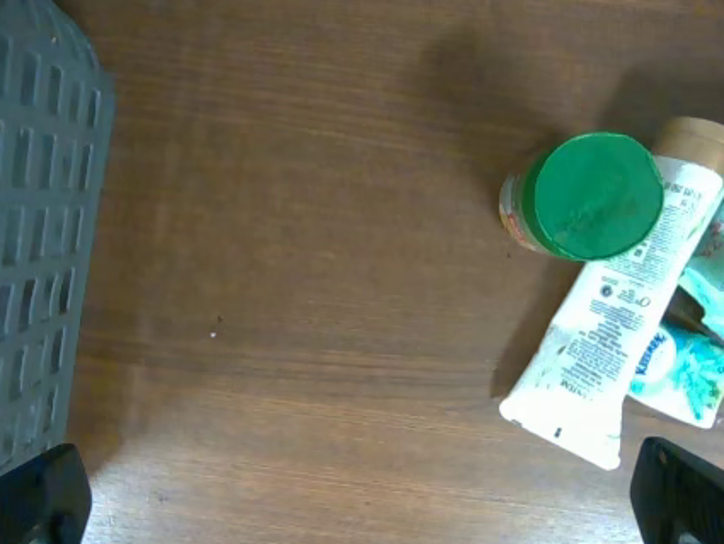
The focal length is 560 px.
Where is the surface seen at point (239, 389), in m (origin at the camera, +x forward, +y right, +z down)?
(0.377, -0.084, 0.080)

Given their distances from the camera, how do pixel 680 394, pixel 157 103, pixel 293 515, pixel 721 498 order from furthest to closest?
pixel 293 515, pixel 157 103, pixel 680 394, pixel 721 498

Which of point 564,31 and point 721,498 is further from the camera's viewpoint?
point 564,31

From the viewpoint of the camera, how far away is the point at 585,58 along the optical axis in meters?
0.352

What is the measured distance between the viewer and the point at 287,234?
367 millimetres

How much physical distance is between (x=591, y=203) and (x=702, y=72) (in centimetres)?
15.7

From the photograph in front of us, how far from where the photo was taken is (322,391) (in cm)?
37.6

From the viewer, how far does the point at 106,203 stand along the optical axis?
0.368 meters

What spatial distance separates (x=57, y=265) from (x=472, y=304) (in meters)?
0.255

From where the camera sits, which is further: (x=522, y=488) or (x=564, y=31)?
(x=522, y=488)

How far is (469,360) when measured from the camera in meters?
0.371

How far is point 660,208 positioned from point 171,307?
0.300 metres

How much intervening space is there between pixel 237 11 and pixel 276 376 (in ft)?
0.786

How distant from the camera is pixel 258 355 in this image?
37.5cm

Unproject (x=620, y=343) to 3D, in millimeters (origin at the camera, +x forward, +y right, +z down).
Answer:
(314, 148, 41)

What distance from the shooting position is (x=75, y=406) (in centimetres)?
38.2

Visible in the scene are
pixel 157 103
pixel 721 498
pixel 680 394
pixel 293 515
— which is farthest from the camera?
pixel 293 515

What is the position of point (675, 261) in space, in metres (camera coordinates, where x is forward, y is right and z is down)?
(0.309, 0.177, -0.006)

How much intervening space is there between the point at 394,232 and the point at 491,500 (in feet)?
0.646

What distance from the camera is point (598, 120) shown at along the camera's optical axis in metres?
0.355

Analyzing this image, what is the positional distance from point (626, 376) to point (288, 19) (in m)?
0.301

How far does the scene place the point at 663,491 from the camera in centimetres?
8.5
